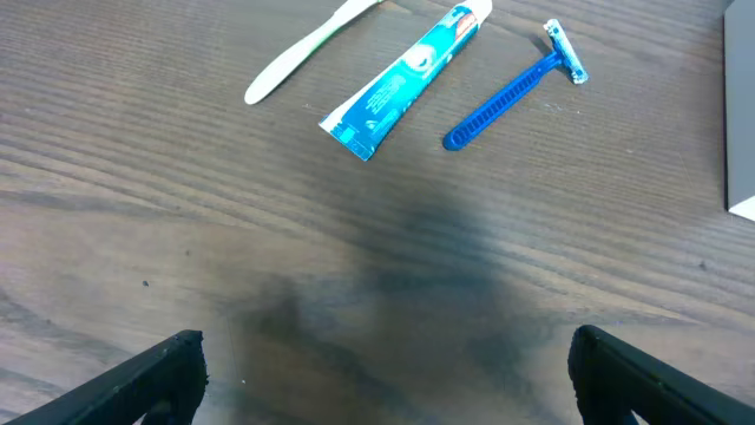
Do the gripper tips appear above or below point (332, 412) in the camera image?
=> In the camera image, the gripper tips are above point (332, 412).
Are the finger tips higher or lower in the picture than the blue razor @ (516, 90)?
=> The finger tips are lower in the picture.
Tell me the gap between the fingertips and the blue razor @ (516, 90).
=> From the fingertips, the distance to the blue razor @ (516, 90) comes to 189 mm.
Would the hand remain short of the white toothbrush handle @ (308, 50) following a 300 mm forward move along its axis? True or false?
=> False.
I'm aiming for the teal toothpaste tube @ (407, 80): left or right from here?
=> To grasp the teal toothpaste tube @ (407, 80), the jaws have to slide right.
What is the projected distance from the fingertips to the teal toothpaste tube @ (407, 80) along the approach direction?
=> The teal toothpaste tube @ (407, 80) lies ahead of the gripper tips, along the gripper axis, by 157 mm.
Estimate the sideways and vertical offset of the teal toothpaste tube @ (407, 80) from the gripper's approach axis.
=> The sideways and vertical offset from the gripper's axis to the teal toothpaste tube @ (407, 80) is 16 mm right and 44 mm up.
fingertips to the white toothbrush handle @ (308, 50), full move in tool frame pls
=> Using the gripper's own axes, the move from the fingertips to the white toothbrush handle @ (308, 50) is 43 mm left, 59 mm up and 180 mm forward.
